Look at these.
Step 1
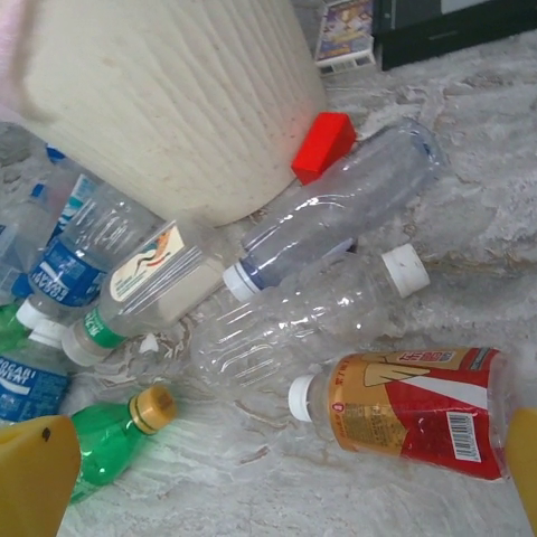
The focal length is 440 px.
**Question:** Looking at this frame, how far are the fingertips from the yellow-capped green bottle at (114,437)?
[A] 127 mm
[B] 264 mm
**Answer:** B

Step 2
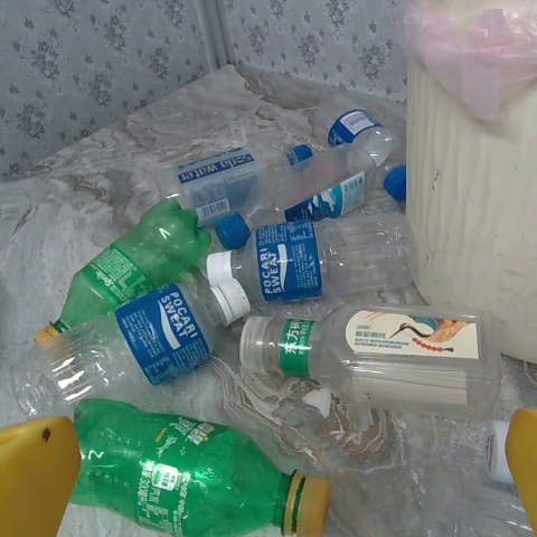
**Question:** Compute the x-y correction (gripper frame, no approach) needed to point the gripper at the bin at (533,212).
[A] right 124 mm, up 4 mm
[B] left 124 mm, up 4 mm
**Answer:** A

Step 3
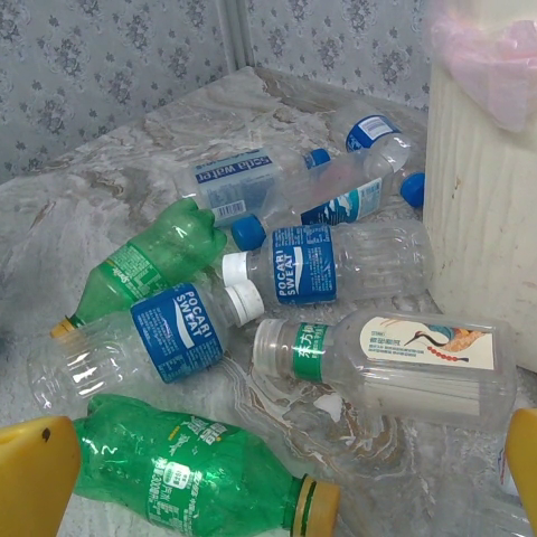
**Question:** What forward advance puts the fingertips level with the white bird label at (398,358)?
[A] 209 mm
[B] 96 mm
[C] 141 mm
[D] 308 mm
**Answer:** C

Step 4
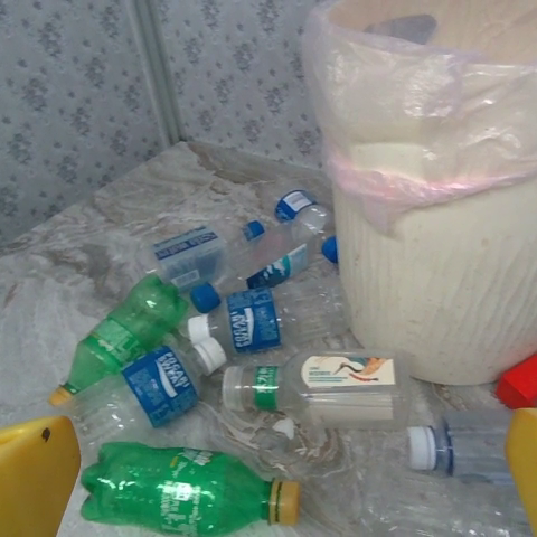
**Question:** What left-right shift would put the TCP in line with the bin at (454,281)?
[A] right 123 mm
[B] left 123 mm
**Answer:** A

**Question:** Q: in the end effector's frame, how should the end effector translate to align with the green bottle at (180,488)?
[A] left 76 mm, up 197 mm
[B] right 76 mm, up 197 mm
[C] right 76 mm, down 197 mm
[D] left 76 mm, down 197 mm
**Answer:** D

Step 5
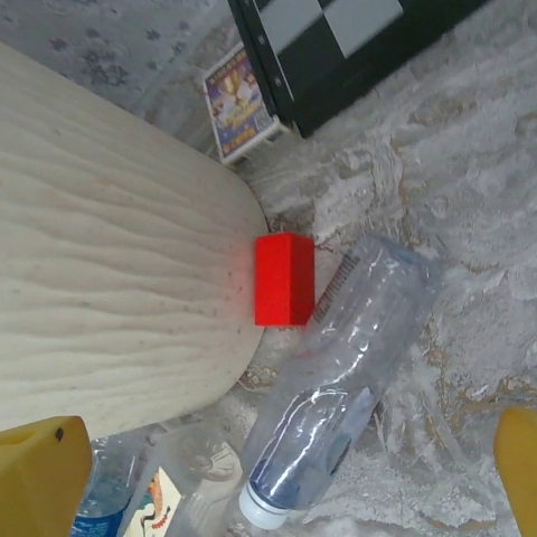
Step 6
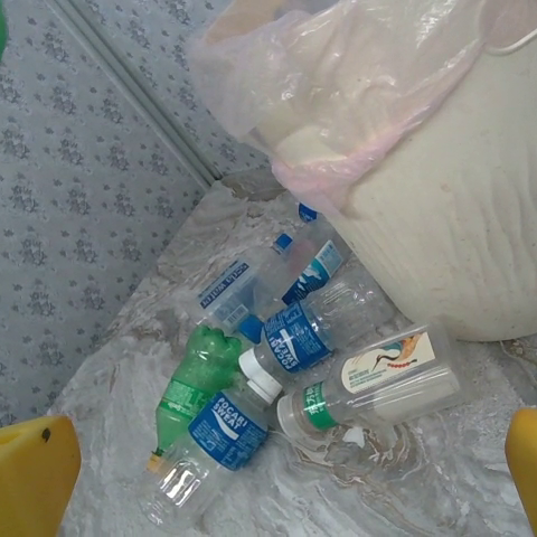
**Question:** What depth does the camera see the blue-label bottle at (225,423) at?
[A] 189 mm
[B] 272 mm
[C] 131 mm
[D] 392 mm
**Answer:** D

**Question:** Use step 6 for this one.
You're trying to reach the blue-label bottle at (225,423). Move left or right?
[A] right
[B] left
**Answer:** B

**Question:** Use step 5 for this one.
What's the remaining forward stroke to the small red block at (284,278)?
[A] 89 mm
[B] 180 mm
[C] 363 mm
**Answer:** B

